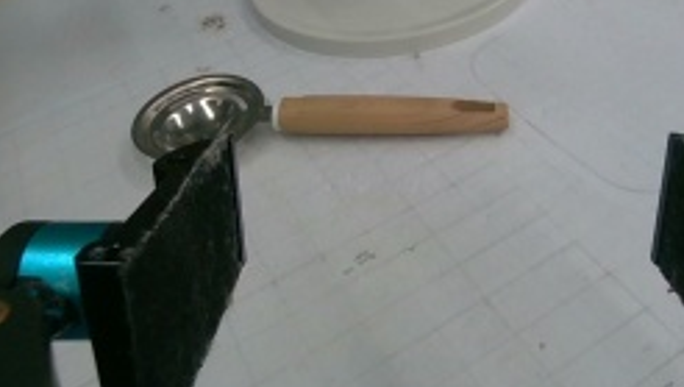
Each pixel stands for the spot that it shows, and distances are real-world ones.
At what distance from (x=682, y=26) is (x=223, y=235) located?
339 millimetres

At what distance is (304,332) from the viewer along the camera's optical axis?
0.253m

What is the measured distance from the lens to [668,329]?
0.727 ft

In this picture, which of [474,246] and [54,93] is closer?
[474,246]

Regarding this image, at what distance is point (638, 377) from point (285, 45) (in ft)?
0.922

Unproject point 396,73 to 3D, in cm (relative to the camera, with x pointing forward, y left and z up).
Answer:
(35.2, -3.3, 7.1)

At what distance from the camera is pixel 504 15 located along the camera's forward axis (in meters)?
0.367

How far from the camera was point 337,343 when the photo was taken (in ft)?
0.806

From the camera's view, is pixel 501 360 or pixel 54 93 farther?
pixel 54 93

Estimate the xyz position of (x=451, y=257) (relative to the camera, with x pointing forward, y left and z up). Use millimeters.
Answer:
(261, -48, -27)

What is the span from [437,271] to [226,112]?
156mm

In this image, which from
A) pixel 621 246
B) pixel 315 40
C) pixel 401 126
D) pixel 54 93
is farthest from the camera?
pixel 54 93

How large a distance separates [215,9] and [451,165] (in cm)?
23.8

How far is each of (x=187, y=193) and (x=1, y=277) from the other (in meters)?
0.024

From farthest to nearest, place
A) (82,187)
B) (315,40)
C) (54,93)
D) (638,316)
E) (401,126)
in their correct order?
(54,93)
(315,40)
(82,187)
(401,126)
(638,316)

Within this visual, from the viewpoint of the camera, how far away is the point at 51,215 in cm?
32.8

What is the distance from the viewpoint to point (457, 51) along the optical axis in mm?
355

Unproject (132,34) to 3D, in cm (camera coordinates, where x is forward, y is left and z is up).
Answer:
(43.8, 15.0, 11.4)

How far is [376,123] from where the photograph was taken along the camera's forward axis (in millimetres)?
308

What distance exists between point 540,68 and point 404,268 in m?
0.151

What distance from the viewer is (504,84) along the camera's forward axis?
32.9cm

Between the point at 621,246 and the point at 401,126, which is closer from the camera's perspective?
the point at 621,246

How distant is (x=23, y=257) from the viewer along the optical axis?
0.078 m
